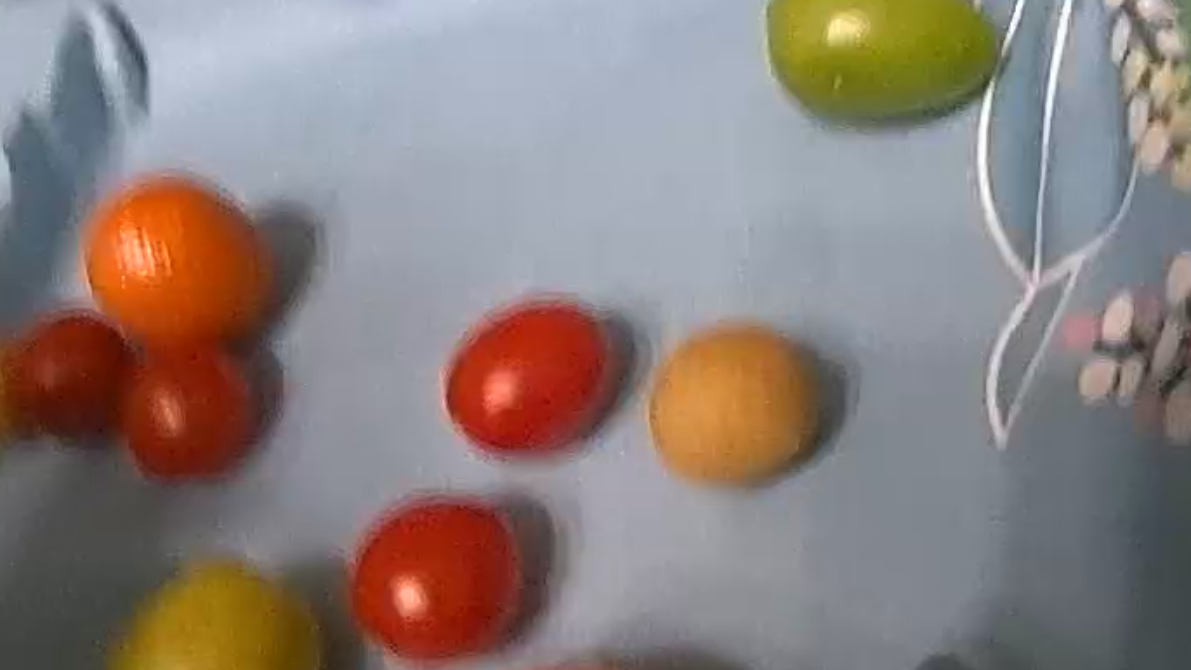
How about the red tomato seen at <438, 568>, does it exceed 50 mm across?
(A) No
(B) Yes
(A) No
How about the yellow fruit seen at <736, 396>, does it exceed 11 mm across?
(A) Yes
(B) No
(A) Yes
depth check: the green fruit seen at <872, 35> vs the yellow fruit seen at <736, 396>, which is farther
(A) the green fruit
(B) the yellow fruit
(A) the green fruit
Guess how far the red tomato seen at <438, 568> is from the lens.
(A) 159 mm
(B) 37 mm
(C) 18 mm
(D) 77 mm
(A) 159 mm
